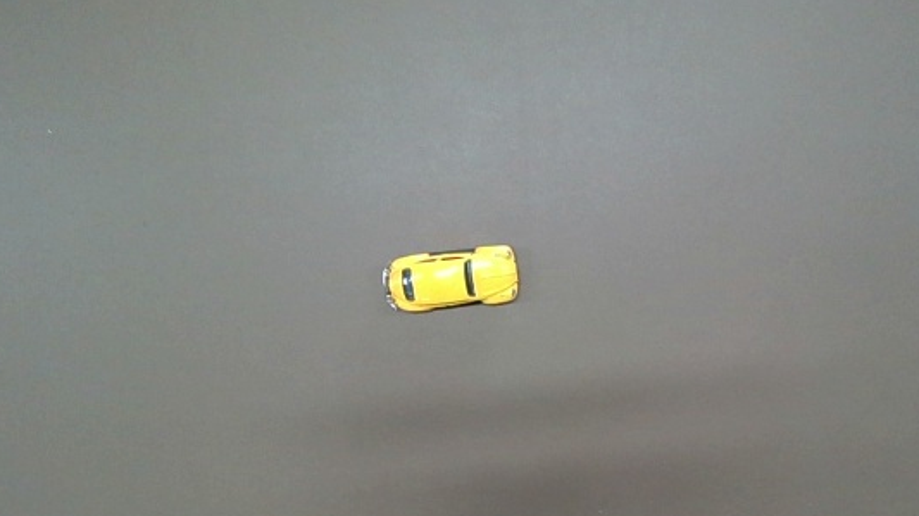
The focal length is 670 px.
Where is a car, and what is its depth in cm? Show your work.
Location: (430, 280)
Opposite edges: (383, 285), (517, 272)
Apparent size = sqrt((517 - 383)^2 + (285 - 272)^2) = 135 px
Physical size ≈ 10.8 cm
Distance = focal length * physical size / apparent size = 670 * 10.8 / 135 = 53.6 cm
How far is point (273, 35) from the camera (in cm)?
52.2
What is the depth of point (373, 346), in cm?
56.9
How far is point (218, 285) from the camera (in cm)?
55.5
